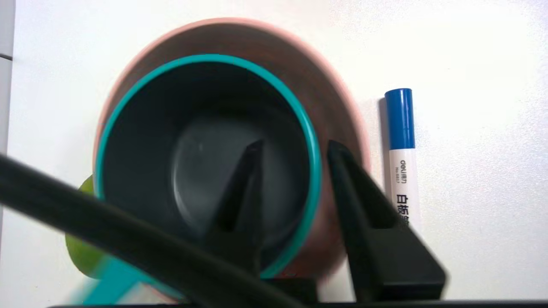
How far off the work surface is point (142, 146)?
0.051 m.
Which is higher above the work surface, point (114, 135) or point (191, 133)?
Point (114, 135).
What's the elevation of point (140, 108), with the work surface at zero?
0.062 m.
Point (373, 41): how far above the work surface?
0.000 m.
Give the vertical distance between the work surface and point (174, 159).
0.027 m.
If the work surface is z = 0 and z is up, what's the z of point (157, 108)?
0.053 m.
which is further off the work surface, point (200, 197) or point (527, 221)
Point (200, 197).
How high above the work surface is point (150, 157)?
0.044 m.
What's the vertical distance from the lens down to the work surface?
0.201 m.
